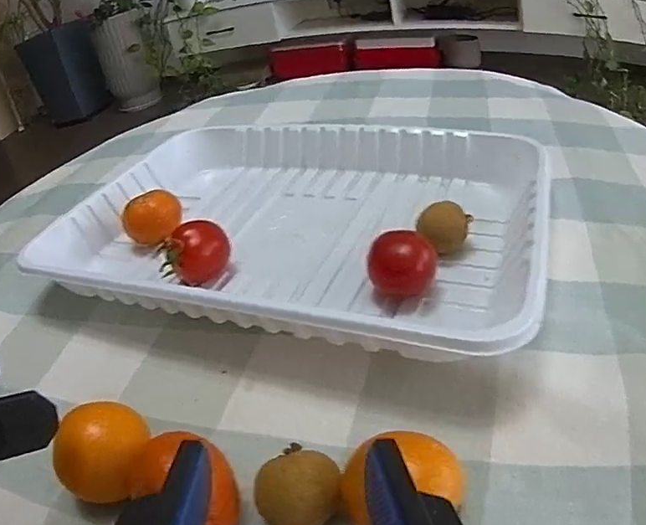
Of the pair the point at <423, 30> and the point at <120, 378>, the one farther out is the point at <423, 30>.
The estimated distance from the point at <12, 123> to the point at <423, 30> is 235 cm.
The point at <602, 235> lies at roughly 25 cm from the camera.
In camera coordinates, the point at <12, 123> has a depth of 261 cm.
